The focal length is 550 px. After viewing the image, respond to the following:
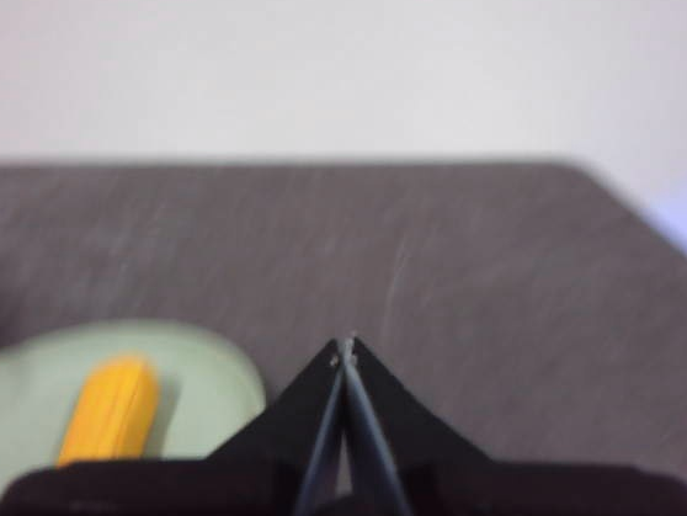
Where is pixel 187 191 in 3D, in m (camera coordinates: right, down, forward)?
(-0.194, -0.083, 0.692)

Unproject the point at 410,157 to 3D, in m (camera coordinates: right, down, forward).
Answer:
(0.099, -0.149, 0.813)

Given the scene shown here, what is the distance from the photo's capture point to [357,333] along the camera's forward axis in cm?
42.9

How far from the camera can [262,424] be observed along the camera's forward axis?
90 millimetres

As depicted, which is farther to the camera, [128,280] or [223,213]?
[223,213]

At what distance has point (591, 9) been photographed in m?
0.71

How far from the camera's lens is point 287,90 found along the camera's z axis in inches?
30.12

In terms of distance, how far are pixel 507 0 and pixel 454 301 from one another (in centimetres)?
44.9

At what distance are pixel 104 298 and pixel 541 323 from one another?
1.184 ft

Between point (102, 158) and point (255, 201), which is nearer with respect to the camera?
point (255, 201)

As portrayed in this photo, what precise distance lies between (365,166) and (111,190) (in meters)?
0.34

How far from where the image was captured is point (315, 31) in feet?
2.38

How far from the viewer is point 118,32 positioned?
2.388 feet

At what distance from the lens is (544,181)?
28.64 inches

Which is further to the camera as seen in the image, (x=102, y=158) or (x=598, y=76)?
(x=102, y=158)

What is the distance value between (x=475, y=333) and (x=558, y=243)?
19.2 cm

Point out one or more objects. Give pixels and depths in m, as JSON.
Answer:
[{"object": "corn", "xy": [115, 411], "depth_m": 0.299}, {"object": "plate", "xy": [206, 377], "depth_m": 0.367}]

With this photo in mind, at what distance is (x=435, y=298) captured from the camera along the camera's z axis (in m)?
0.47
